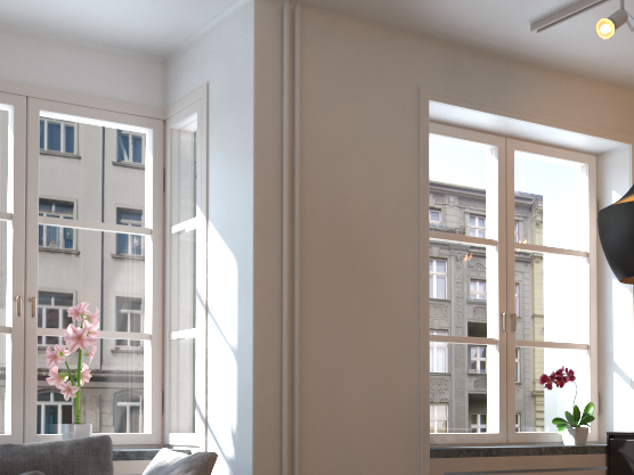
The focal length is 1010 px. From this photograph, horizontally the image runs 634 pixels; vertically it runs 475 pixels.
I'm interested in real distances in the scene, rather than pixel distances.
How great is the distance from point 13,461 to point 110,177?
52.3 metres

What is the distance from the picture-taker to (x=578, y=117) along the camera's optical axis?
218 inches

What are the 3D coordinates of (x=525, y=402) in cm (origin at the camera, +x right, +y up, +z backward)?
(1236, -974, -5884)

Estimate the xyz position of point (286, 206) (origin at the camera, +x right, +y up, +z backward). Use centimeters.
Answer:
(-13, 13, -444)

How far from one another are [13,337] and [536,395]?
57.0 meters

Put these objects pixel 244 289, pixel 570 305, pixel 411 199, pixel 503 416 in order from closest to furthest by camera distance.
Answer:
pixel 244 289, pixel 411 199, pixel 503 416, pixel 570 305

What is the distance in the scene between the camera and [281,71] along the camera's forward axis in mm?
4575

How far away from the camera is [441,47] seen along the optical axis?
200 inches

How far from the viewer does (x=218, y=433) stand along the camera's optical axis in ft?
14.8

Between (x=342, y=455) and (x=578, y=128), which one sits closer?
(x=342, y=455)

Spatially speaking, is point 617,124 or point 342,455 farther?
point 617,124

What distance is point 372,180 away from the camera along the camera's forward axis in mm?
4748

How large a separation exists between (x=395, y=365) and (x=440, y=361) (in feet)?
179

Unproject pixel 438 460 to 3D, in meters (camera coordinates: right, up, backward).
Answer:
(0.58, -1.06, -4.70)

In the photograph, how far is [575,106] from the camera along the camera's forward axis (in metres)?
5.53

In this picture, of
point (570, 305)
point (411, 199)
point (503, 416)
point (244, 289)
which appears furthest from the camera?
point (570, 305)

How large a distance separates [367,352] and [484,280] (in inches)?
2214

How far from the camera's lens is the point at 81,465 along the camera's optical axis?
4111 millimetres

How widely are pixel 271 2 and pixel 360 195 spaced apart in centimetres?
92

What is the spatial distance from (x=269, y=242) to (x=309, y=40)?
94 centimetres

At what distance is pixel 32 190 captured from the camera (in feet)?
16.0

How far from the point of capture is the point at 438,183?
6065cm
